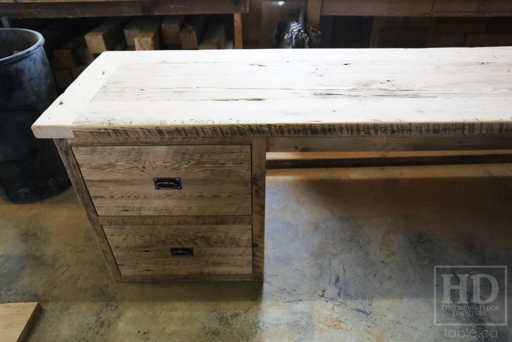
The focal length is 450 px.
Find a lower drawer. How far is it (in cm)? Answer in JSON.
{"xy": [182, 249], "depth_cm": 137.8}
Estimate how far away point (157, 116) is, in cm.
113.7
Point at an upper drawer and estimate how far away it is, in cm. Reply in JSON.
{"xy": [186, 163], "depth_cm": 119.1}
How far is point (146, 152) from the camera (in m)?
1.172
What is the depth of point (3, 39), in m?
1.671
